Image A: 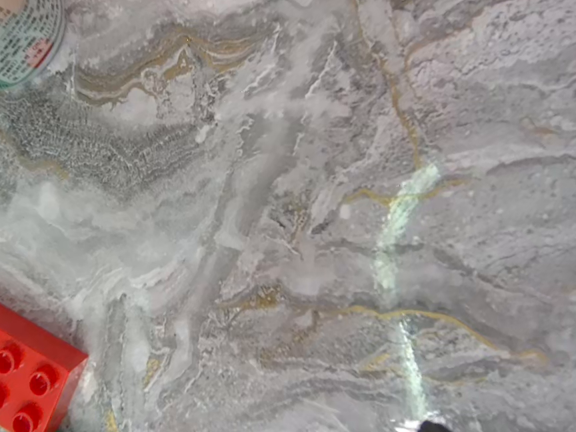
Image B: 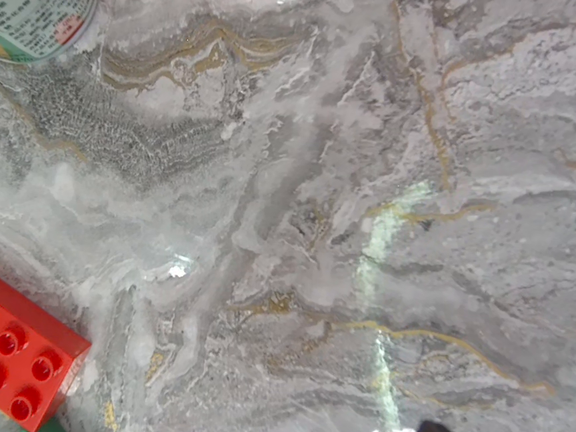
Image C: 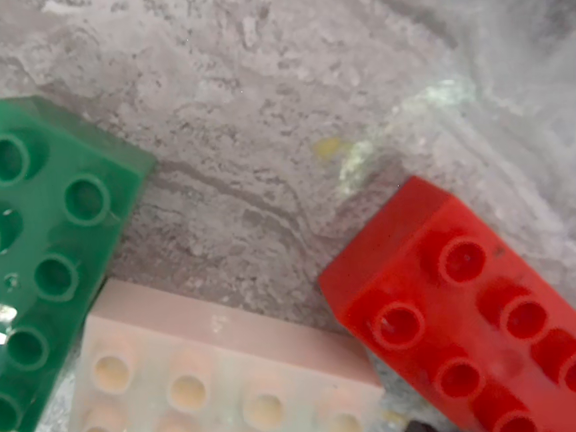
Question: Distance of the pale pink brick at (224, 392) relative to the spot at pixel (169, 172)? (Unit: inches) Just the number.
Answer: 1.8

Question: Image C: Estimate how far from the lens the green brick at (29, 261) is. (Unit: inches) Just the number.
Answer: 3.2

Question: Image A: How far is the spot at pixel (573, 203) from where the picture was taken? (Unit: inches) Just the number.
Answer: 7.3

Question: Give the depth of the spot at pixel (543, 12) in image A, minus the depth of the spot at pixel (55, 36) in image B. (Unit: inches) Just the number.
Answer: 1.0

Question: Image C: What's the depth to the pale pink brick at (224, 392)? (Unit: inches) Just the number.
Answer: 3.8

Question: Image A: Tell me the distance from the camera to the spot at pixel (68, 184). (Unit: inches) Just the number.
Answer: 7.0

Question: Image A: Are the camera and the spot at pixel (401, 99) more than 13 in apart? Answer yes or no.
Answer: No.

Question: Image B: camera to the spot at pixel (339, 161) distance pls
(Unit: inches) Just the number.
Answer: 7.1

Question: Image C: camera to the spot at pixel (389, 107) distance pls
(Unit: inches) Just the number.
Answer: 4.1

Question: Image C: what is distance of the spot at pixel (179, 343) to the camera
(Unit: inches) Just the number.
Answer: 3.6

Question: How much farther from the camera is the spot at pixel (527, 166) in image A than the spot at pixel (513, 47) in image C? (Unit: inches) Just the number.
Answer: 3.1

